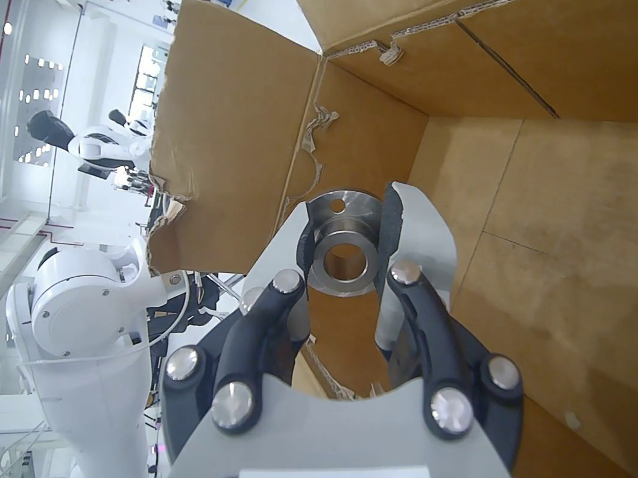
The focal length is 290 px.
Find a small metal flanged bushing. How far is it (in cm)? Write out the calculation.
Location: (345, 217)
Endpoints: (344, 190), (344, 296)
Apparent span = 296 - 190 = 106 px
True span ≈ 4.9 cm
Depth = focal length * true span / apparent span = 290 * 4.9 / 106 = 13.4 cm
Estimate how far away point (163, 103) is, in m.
0.231
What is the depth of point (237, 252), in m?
0.283
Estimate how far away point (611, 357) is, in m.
0.179
